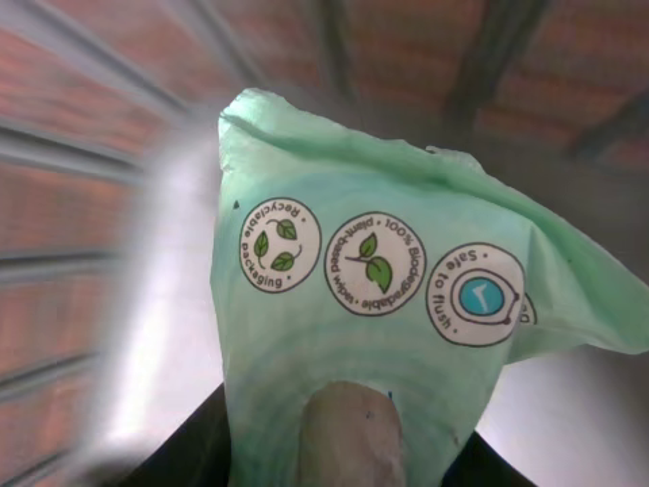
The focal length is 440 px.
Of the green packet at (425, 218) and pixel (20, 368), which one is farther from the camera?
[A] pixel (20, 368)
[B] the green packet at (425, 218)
A
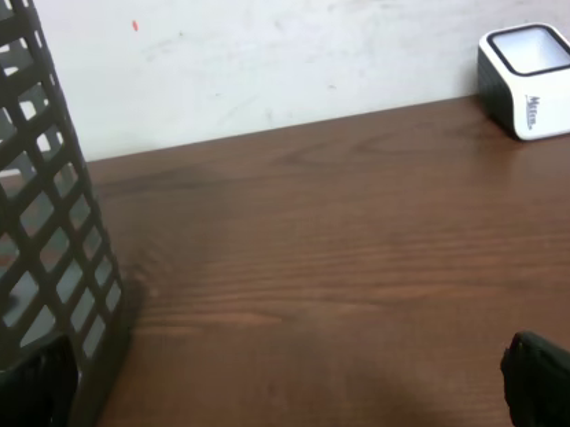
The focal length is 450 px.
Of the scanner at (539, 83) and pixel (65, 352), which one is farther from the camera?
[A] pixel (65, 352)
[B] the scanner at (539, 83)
B
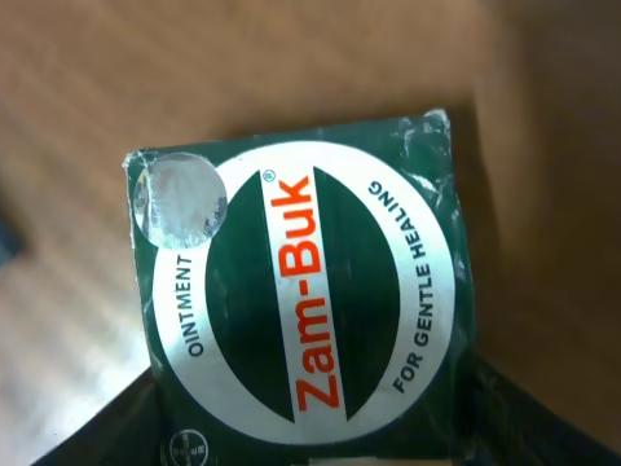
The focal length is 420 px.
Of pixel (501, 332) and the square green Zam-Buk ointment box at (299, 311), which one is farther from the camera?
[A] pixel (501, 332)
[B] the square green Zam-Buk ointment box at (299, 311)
A
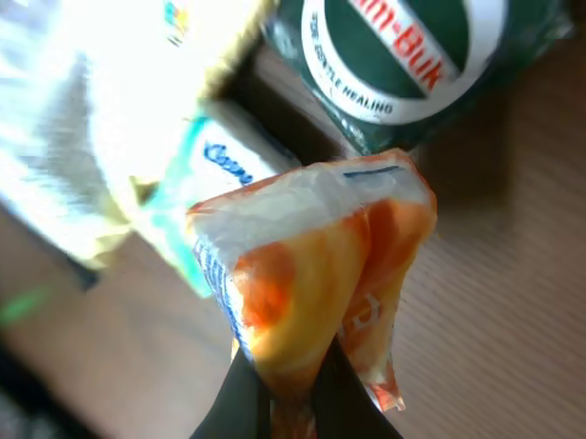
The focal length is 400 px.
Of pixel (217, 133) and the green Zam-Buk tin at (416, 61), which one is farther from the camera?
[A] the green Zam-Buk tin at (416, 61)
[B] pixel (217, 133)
B
